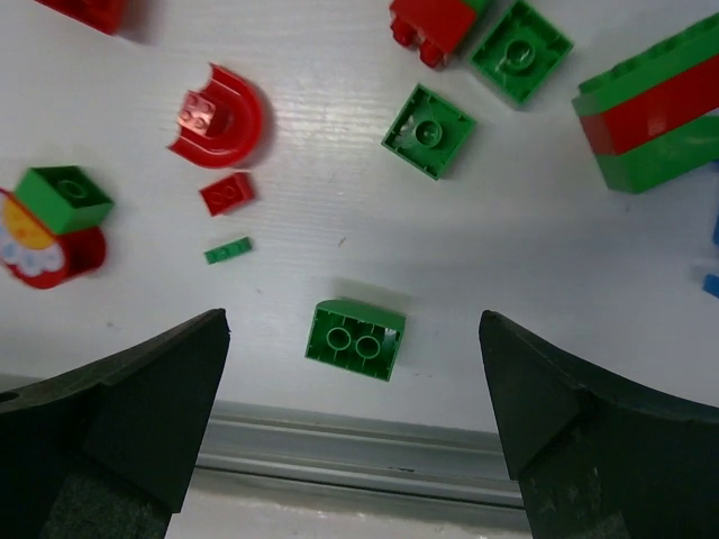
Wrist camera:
Question: Seen from the camera, is the motion right or left when the hand shifts sideways from where the small green plastic brick at x=355, y=336 is to where the small green lego at x=525, y=47 is? Return JSON.
Answer: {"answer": "right"}

Question: If a printed copy of the photo were rotated by 180 degrees once, where would the small green lego at x=525, y=47 be, left or right? Return JSON.
Answer: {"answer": "left"}

